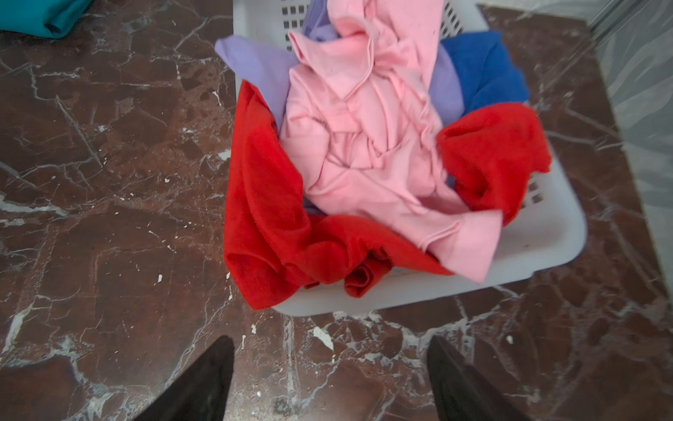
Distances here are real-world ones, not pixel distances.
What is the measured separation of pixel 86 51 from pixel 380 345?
568 millimetres

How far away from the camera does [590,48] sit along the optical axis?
0.409 meters

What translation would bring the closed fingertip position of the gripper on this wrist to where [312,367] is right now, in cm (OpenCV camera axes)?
(-1.5, 9.7, 14.7)

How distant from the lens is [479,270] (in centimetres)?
14.9

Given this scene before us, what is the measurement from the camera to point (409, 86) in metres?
0.212

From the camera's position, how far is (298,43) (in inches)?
8.43

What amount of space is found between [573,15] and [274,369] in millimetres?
743

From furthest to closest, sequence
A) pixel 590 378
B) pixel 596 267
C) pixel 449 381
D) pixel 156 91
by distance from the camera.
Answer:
pixel 156 91 > pixel 596 267 > pixel 590 378 > pixel 449 381

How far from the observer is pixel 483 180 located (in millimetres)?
171

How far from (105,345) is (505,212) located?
0.382 meters

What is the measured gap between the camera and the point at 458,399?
7.3 cm

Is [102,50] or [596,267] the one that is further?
[102,50]

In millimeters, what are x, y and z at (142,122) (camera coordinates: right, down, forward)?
(-254, -115, 325)

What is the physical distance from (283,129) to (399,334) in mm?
228

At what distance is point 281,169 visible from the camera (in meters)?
0.178

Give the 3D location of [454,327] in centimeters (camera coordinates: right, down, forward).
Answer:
(13.8, 11.8, 25.8)

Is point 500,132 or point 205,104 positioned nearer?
point 500,132

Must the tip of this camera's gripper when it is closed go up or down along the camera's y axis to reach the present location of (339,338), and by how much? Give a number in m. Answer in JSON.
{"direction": "down", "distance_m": 0.075}

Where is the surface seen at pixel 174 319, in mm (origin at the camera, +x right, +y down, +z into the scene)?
(-162, 106, 249)

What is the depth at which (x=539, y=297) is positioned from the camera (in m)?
0.272

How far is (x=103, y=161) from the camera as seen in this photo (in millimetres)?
303

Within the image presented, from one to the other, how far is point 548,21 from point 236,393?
716 mm

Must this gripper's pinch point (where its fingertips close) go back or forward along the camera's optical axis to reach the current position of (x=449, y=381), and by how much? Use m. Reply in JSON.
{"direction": "back", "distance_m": 0.017}

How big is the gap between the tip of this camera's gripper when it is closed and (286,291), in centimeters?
6.7

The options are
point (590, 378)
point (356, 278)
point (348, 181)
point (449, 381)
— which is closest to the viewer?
point (449, 381)

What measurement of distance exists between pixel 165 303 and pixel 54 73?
373 mm
